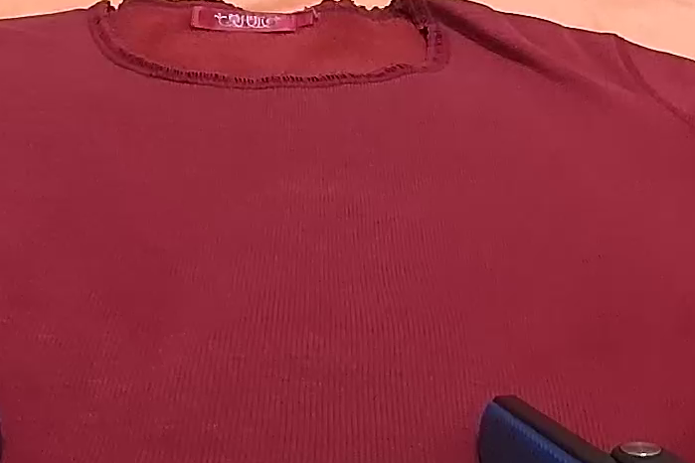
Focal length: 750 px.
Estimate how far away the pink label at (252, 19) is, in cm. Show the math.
Real size: about 5.8 cm
Endpoints: (191, 17), (313, 22)
Apparent size = sqrt((313 - 191)^2 + (22 - 17)^2) = 122 px
Distance from the camera = focal length * real size / apparent size = 750 * 5.8 / 122 = 35.7 cm
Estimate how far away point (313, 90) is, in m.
0.287
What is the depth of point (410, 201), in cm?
22.1
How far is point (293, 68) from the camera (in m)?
0.307
